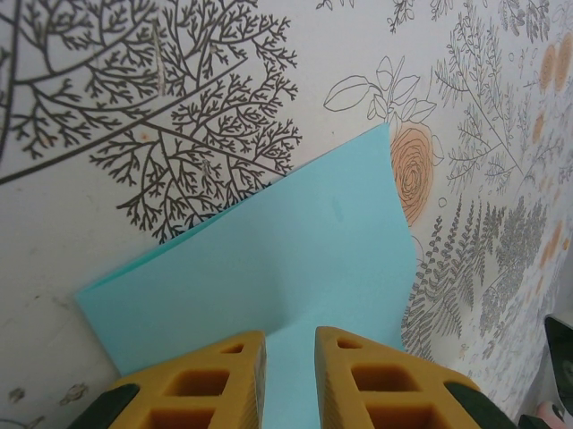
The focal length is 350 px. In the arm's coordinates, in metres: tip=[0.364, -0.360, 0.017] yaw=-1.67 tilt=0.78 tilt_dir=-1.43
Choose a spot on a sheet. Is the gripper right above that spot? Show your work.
Sheet: at (305, 249)
Where the gripper would land: (275, 336)
Offset right in the image ≈ 0.012 m
Offset up in the image ≈ 0.022 m
Image right, in the arm's axes = (cos(yaw), sin(yaw)) = (cos(-1.67), sin(-1.67)) = (-0.099, -0.995)
Image up, in the arm's axes = (-sin(yaw), cos(yaw)) = (0.995, -0.099)
Move = offset right * image right + offset up * image up = 0.012 * (-0.099, -0.995) + 0.022 * (0.995, -0.099) = (0.021, -0.014) m
Goal = tip + move = (0.364, -0.360) + (0.021, -0.014) = (0.385, -0.374) m
Distance to move = sqrt(0.021^2 + (-0.014)^2) = 0.025 m
Lined up (within 0.02 m)? 0.025 >= 0.02, so no
